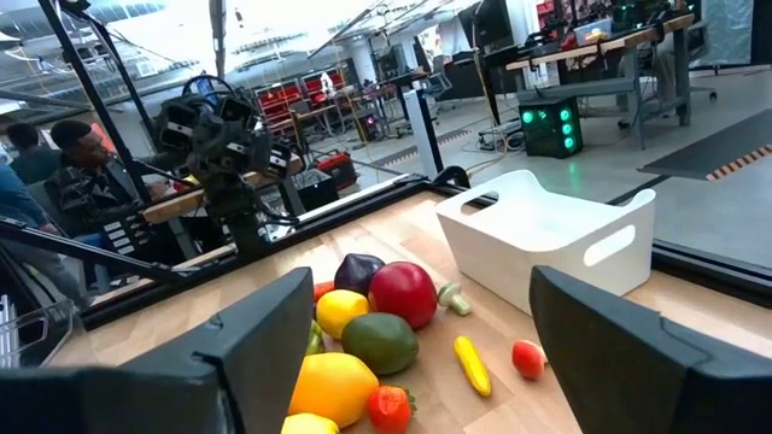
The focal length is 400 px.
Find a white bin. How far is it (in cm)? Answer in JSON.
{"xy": [543, 228], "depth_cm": 49.3}
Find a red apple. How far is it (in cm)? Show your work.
Position in the image: (403, 295)
Edge pixels: (373, 276), (436, 307)
Size in the image = sqrt((436 - 373)^2 + (307 - 276)^2) = 70 px
Real size ≈ 7.0 cm
Depth = focal length * real size / size in the image = 400 * 7.0 / 70 = 40.0 cm
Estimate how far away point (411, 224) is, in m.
0.692
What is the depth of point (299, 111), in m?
4.642
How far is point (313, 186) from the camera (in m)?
2.775
